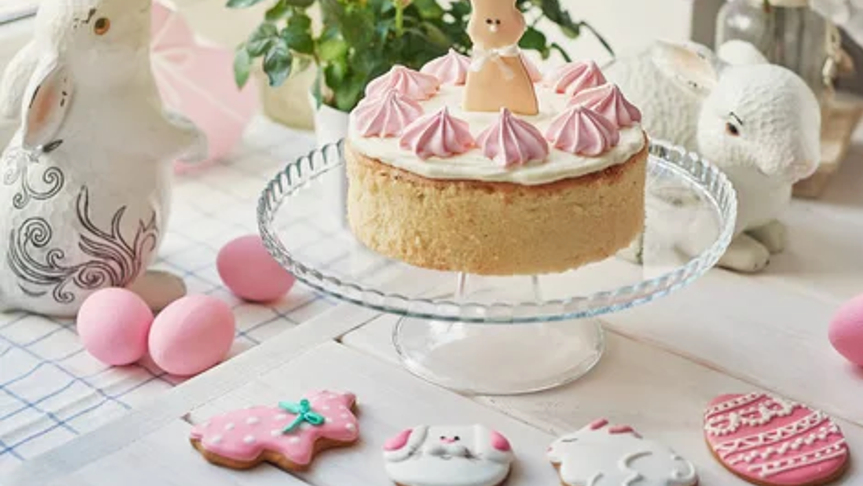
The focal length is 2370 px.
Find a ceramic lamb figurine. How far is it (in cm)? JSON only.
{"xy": [731, 129], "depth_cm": 147.9}
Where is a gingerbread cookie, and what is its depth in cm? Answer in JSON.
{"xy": [279, 431], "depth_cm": 129.2}
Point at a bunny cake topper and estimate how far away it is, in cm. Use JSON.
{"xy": [495, 24], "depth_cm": 137.1}
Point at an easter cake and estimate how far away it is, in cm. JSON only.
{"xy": [495, 149], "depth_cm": 131.8}
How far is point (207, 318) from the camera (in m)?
1.398
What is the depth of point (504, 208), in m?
1.318
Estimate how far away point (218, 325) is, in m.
1.403
